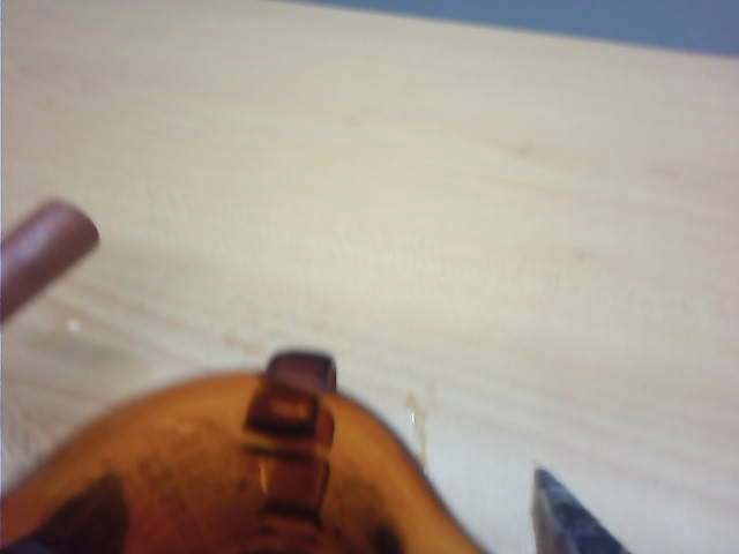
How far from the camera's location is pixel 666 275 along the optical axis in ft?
0.673

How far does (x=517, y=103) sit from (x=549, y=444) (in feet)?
0.753

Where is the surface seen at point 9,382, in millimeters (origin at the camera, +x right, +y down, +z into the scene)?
(-108, 32, 155)

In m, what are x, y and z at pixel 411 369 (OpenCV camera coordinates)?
(0.011, 0.030, 0.165)

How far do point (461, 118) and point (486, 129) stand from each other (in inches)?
0.72

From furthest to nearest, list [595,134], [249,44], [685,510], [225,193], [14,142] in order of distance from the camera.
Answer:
[249,44] → [595,134] → [14,142] → [225,193] → [685,510]

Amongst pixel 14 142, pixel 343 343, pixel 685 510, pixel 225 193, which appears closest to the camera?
pixel 685 510

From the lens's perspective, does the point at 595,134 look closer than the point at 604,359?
No

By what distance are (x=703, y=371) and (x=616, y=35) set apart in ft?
1.061

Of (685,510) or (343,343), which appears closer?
(685,510)

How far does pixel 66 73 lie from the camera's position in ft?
1.049

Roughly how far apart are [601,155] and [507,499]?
200 mm

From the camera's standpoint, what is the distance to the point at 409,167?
10.09 inches

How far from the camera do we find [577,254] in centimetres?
21.2

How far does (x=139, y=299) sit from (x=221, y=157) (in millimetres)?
98

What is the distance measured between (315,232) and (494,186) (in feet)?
0.295

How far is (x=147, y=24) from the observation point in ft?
1.279

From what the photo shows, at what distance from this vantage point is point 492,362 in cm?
16.9

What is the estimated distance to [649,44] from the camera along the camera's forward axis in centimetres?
39.8

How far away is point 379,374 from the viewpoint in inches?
6.43

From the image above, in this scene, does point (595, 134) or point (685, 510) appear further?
point (595, 134)

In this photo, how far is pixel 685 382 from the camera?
0.547ft

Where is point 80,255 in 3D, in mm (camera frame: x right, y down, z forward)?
(-82, -5, 146)
